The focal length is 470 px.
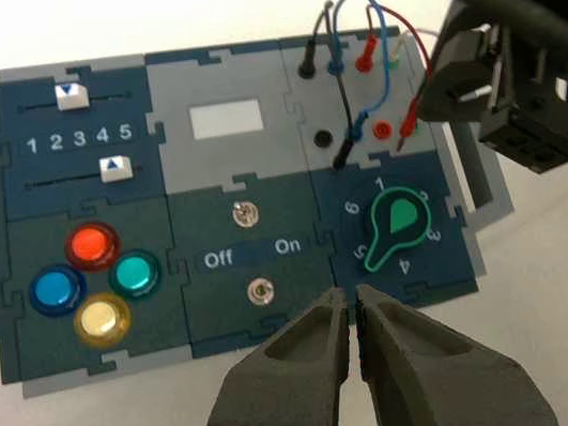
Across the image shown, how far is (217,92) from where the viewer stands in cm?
34.4

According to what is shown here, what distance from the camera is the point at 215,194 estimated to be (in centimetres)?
32.3

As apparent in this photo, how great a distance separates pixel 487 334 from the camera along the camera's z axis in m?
0.395

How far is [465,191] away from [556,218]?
13.1 cm

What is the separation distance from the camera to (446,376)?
0.079 meters

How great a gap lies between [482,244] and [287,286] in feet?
0.695

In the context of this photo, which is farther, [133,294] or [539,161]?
[133,294]

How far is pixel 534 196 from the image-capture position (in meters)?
0.431

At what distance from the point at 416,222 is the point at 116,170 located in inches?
7.91

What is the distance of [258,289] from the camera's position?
307 millimetres

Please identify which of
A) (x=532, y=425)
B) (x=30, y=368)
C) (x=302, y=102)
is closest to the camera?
(x=532, y=425)

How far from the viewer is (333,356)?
0.087m

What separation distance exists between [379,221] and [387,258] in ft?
0.101

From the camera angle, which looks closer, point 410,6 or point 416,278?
point 416,278

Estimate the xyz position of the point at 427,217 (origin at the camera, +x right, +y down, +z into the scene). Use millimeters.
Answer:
(97, 3, 307)

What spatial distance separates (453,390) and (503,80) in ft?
0.462

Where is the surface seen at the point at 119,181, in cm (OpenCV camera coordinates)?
(-11.0, -2.1, 32.0)

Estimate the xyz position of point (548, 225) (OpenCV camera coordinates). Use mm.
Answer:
(253, 12, 424)

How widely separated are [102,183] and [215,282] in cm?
10.1

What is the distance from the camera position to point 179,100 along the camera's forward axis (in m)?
0.340

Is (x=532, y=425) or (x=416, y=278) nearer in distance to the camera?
(x=532, y=425)

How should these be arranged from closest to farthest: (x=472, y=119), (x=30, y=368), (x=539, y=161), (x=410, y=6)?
1. (x=539, y=161)
2. (x=472, y=119)
3. (x=30, y=368)
4. (x=410, y=6)

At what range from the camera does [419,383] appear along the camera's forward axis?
76mm
